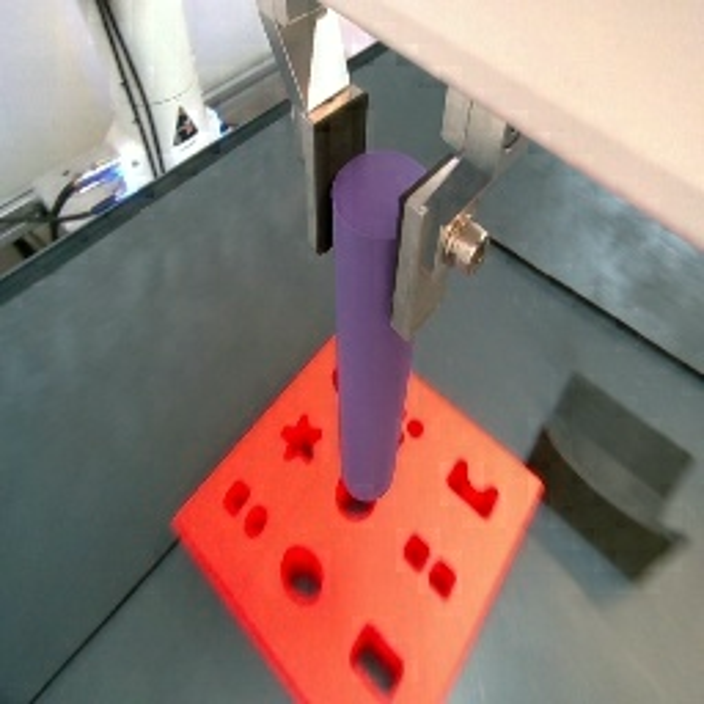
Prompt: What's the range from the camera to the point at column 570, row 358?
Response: about 51.0 cm

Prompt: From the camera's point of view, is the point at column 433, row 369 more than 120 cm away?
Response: no

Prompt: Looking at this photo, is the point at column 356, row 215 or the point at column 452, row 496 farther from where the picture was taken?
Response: the point at column 452, row 496

